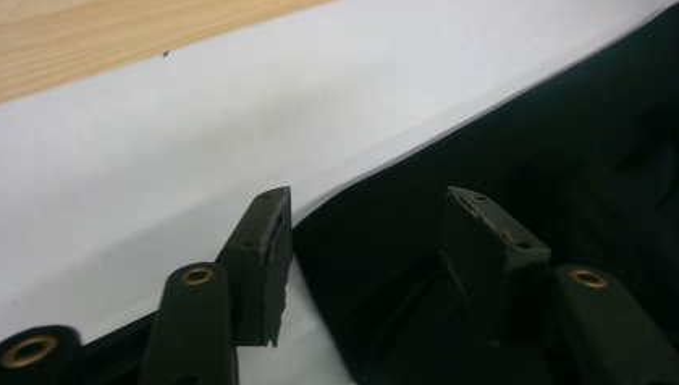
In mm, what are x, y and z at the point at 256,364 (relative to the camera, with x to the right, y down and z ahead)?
(-34, 69, 141)

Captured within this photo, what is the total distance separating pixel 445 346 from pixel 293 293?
0.070 m

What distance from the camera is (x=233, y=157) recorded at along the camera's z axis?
0.173 metres

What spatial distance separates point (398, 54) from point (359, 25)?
0.103ft

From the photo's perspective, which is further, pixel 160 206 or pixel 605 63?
pixel 605 63

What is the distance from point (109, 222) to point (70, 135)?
0.050m

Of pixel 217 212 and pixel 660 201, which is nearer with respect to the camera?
pixel 217 212

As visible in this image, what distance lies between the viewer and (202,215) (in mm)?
160

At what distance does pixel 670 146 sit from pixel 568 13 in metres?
0.119

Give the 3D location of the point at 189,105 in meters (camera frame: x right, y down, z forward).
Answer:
(-0.077, -0.045, 0.180)

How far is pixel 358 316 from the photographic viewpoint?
153mm

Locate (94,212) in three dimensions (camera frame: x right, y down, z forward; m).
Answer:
(-0.107, 0.009, 0.152)

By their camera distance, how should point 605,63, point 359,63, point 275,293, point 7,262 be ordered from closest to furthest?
point 275,293 < point 7,262 < point 359,63 < point 605,63

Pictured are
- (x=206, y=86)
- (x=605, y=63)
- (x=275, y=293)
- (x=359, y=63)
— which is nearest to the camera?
(x=275, y=293)

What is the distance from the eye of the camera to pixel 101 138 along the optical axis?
0.543ft

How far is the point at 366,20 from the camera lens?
0.225 metres

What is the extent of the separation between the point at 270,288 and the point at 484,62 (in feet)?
0.699

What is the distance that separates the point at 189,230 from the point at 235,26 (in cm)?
14.9

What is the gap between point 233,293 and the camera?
0.073 meters

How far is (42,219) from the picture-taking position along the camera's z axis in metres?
0.148

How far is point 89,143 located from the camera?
6.45 inches

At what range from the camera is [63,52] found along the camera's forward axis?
20.4cm
